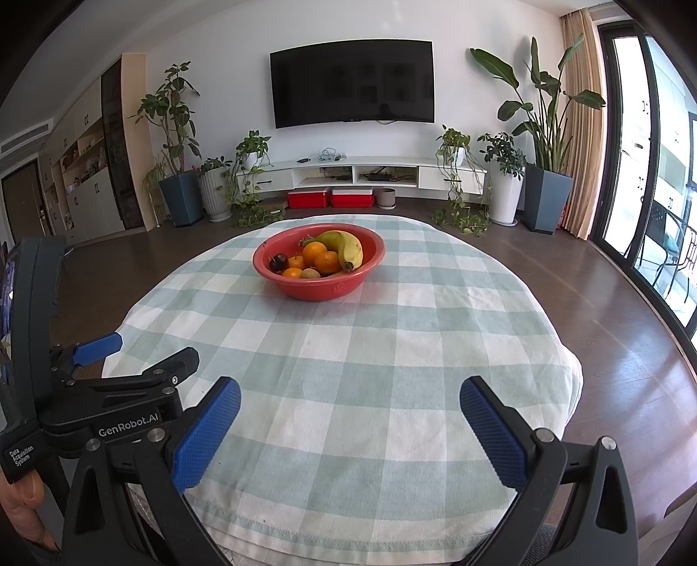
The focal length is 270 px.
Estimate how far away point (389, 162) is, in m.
1.825
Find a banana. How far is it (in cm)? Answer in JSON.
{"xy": [344, 242], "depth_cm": 35.3}
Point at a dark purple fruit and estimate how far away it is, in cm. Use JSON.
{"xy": [279, 262], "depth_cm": 38.9}
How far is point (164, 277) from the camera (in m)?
1.516
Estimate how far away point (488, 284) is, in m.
0.391
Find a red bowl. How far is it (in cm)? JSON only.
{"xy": [286, 242], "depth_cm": 44.0}
